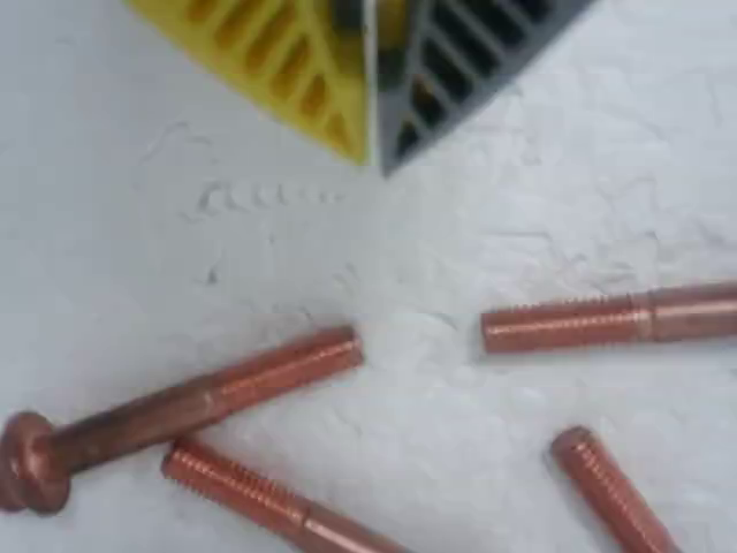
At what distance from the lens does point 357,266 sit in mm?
147

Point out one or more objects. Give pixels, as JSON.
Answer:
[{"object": "headed bolt", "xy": [173, 410]}]

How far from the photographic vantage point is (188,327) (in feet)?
0.502

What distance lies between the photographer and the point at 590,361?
141 mm

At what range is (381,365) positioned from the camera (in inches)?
5.83

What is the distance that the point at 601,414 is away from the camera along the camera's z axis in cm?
14.0

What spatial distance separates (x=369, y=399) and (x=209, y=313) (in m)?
0.052

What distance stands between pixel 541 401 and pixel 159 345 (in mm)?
109

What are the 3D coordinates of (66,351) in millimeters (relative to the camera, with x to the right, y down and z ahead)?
(-86, 24, 156)

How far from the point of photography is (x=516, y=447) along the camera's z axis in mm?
143

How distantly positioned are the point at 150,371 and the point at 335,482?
0.206 ft

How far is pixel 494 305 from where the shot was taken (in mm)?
143

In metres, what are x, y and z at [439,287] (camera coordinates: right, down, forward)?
(0.023, 0.005, 0.145)

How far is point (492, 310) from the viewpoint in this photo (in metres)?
0.143

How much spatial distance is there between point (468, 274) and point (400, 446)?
0.052 metres
